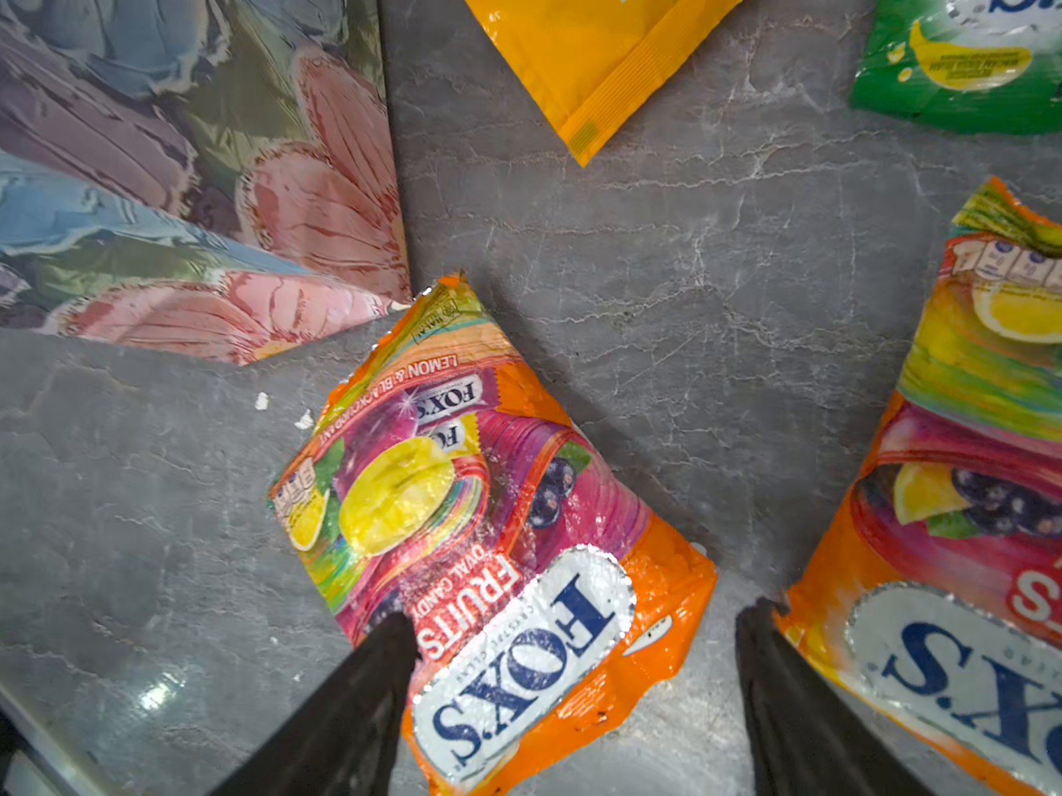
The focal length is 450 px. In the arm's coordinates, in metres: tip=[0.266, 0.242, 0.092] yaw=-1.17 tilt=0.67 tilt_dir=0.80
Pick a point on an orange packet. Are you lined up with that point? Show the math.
Orange packet: pixel (590, 54)
Spot straight below the gripper: (610, 583)
Error right in the image ~ -0.003 m
Error up in the image ~ 0.163 m
Image right, in the arm's axes = (cos(yaw), sin(yaw)) = (cos(-1.17), sin(-1.17)) = (0.390, -0.921)
Image up, in the arm's axes = (-sin(yaw), cos(yaw)) = (0.921, 0.390)
Move = error right * image right + error up * image up = -0.003 * (0.390, -0.921) + 0.163 * (0.921, 0.390) = (0.149, 0.066) m
New position = tip + move = (0.266, 0.242) + (0.149, 0.066) = (0.415, 0.308) m
Length of the move = sqrt(0.149**2 + 0.066**2) = 0.163 m
Lined up (within 0.02 m)? 0.163 >= 0.02, so no
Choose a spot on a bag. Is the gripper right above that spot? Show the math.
Bag: pixel (453, 509)
Spot straight below the gripper: (610, 583)
Error right in the image ~ -0.051 m
Error up in the image ~ 0.020 m
Image right, in the arm's axes = (cos(yaw), sin(yaw)) = (cos(-1.17), sin(-1.17)) = (0.390, -0.921)
Image up, in the arm's axes = (-sin(yaw), cos(yaw)) = (0.921, 0.390)
Move = error right * image right + error up * image up = -0.051 * (0.390, -0.921) + 0.020 * (0.921, 0.390) = (-0.001, 0.055) m
New position = tip + move = (0.266, 0.242) + (-0.001, 0.055) = (0.265, 0.297) m
Length of the move = sqrt((-0.001)**2 + 0.055**2) = 0.055 m
Lined up (within 0.02 m)? 0.055 >= 0.02, so no
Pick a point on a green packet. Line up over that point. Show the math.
Green packet: pixel (966, 64)
Spot straight below the gripper: (610, 583)
Error right in the image ~ 0.113 m
Error up in the image ~ 0.152 m
Image right, in the arm's axes = (cos(yaw), sin(yaw)) = (cos(-1.17), sin(-1.17)) = (0.390, -0.921)
Image up, in the arm's axes = (-sin(yaw), cos(yaw)) = (0.921, 0.390)
Move = error right * image right + error up * image up = 0.113 * (0.390, -0.921) + 0.152 * (0.921, 0.390) = (0.184, -0.045) m
New position = tip + move = (0.266, 0.242) + (0.184, -0.045) = (0.450, 0.197) m
Length of the move = sqrt(0.184**2 + (-0.045)**2) = 0.189 m
Lined up to begin with (within 0.02 m)? 0.189 >= 0.02, so no
